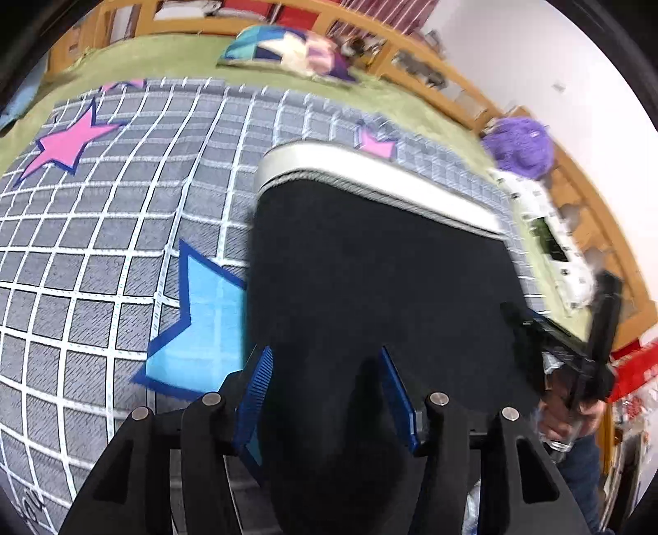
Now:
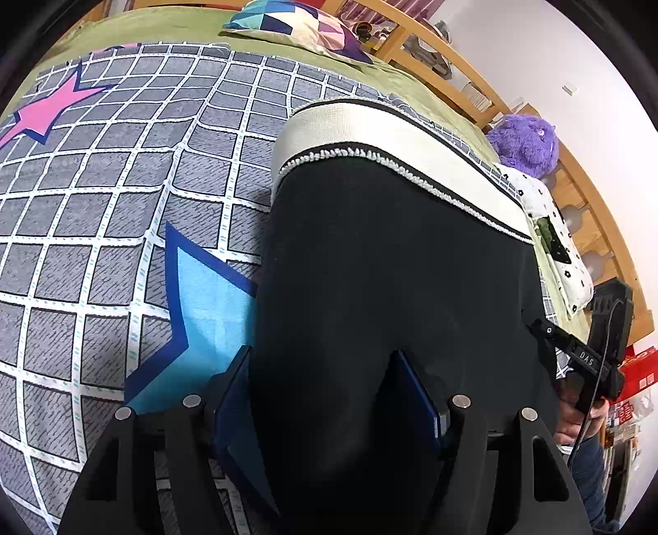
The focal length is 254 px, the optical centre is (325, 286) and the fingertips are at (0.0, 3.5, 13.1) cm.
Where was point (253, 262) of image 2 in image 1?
[243, 265]
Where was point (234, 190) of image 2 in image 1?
[229, 215]
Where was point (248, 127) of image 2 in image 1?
[239, 163]
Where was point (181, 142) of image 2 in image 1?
[188, 177]
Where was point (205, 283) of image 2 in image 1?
[207, 281]
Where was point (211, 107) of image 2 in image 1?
[210, 147]
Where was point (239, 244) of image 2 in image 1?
[232, 253]
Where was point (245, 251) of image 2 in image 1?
[237, 258]
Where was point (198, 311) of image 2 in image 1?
[202, 299]
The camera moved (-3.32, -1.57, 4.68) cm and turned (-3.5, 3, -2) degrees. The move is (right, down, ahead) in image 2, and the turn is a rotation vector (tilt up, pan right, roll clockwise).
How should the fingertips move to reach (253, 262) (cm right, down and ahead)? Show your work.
In image 1: (243, 265)
Lens distortion: too large to triangulate
Estimated depth: about 13.6 cm
Right of the camera = (x - centre x) * depth / focal length = (253 - 325) * 13.6 / 254 = -3.9 cm
Down from the camera = (y - centre y) * depth / focal length = (262 - 286) * 13.6 / 254 = -1.3 cm
From the fingertips = (right, down, depth) - fingertips = (-3.9, -1.3, 13.6) - (0.0, 3.5, 13.1) = (-3.9, -4.8, 0.5) cm
Between the fingers? no
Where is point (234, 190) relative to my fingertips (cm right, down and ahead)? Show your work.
In image 1: (229, 215)
Lens distortion: too large to triangulate
Estimated depth: about 14.8 cm
Right of the camera: about -5.8 cm
Down from the camera: about -6.2 cm
From the fingertips = (right, down, depth) - fingertips = (-5.8, -6.2, 14.8) - (0.0, 3.5, 13.1) = (-5.8, -9.7, 1.7) cm
Between the fingers? no
